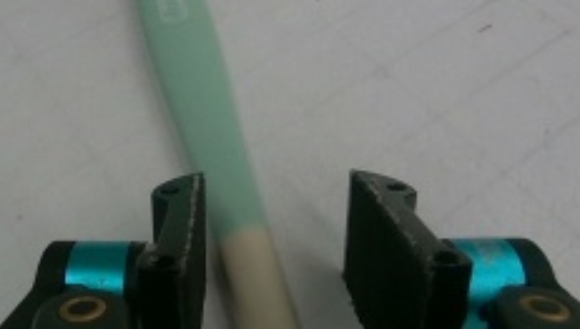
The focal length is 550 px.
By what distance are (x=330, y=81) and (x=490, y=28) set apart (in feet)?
0.15

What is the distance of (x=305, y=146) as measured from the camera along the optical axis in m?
0.13

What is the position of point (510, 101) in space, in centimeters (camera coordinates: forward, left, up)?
(14.0, -5.2, 1.5)

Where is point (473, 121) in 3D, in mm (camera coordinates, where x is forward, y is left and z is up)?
(136, -43, 10)

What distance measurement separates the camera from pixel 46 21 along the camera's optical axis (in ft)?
0.49

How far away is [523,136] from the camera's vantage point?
13.4cm

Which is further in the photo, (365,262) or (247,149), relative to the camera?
(247,149)

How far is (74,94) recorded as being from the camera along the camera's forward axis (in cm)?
13.4

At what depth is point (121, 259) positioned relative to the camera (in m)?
0.07

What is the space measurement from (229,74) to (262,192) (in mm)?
36

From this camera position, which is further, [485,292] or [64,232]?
[64,232]

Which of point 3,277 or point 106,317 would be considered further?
point 3,277

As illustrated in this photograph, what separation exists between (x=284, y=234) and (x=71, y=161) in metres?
0.05

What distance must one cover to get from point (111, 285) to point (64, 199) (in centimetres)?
5.2

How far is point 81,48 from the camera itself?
14.3 cm

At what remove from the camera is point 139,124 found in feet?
0.43

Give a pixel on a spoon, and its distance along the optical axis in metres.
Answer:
(204, 86), 0.134 metres

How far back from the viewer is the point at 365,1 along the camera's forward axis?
0.16m
